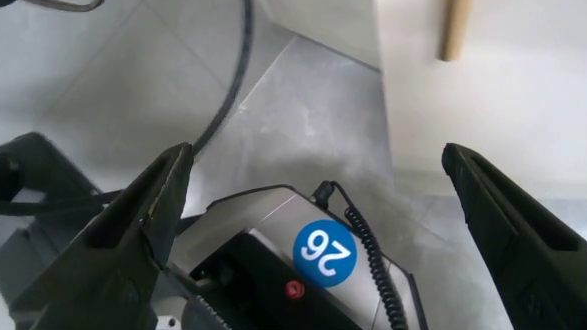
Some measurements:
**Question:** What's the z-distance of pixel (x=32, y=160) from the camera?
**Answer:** around 50cm

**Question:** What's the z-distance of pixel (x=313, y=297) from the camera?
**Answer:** around 58cm

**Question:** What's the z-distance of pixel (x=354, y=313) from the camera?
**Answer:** around 57cm

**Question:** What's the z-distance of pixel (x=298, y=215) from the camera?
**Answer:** around 63cm

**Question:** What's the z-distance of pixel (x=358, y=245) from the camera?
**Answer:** around 60cm

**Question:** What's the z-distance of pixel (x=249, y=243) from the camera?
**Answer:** around 63cm

